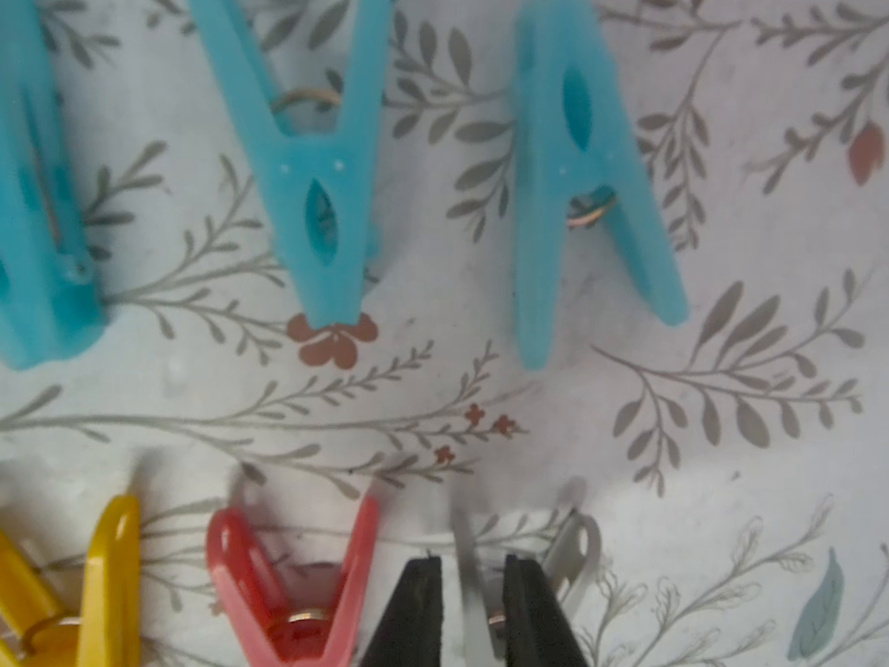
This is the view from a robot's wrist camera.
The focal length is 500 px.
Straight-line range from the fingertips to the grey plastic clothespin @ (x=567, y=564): 0.024 m.
